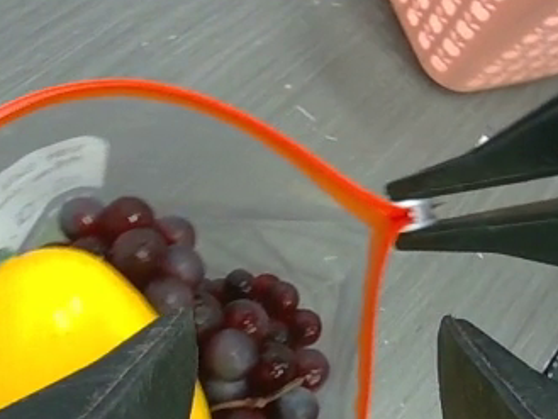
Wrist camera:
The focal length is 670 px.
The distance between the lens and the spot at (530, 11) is 437 millimetres.
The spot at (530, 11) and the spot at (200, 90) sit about 233 millimetres from each other.
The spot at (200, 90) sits 489 millimetres from the camera.
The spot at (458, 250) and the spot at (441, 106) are 383 millimetres apart.
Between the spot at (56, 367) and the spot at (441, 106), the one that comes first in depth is the spot at (56, 367).
